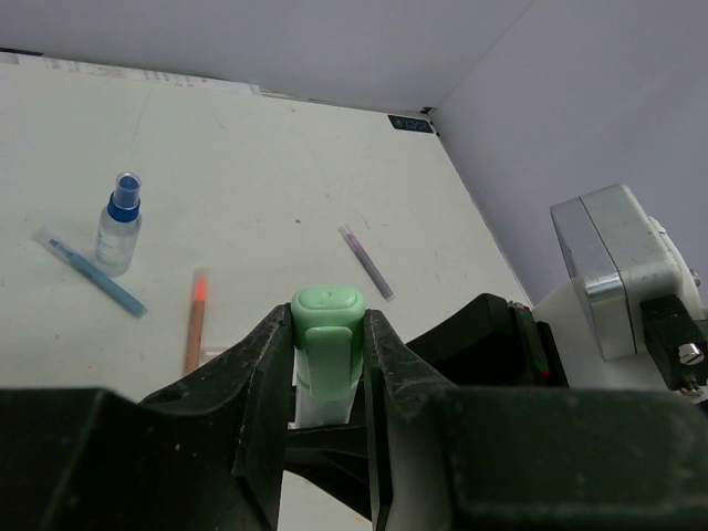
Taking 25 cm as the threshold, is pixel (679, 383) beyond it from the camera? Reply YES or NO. NO
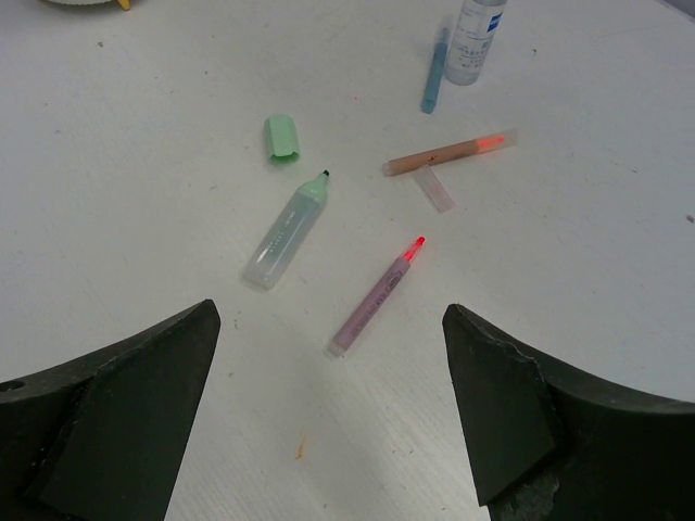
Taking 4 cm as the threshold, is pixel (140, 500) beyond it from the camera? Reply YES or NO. YES
